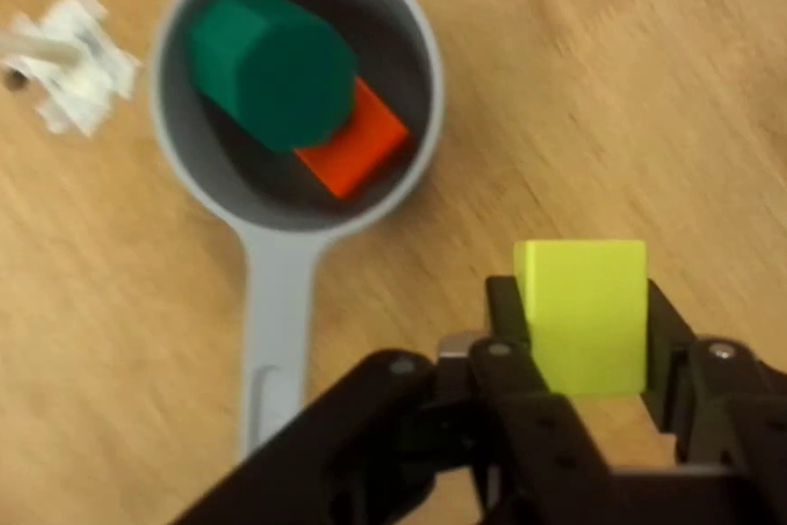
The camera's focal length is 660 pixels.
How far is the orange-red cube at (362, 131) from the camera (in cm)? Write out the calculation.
Real size ≈ 3.3 cm
Opposite edges: (316, 175), (388, 107)
Size in pixels = √((388 − 316)² + (175 − 107)²) = 99 px
Distance from the camera = focal length × real size / size in pixels = 660 × 3.3 / 99 = 22.0 cm
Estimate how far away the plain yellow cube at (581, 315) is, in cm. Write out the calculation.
Real size ≈ 3.6 cm
Opposite edges: (581, 240), (581, 396)
Size in pixels = 396 − 240 = 156 px
Distance from the camera = focal length × real size / size in pixels = 660 × 3.6 / 156 = 15.2 cm
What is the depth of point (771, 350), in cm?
25.2
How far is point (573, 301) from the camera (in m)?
0.152
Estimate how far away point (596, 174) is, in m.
0.249
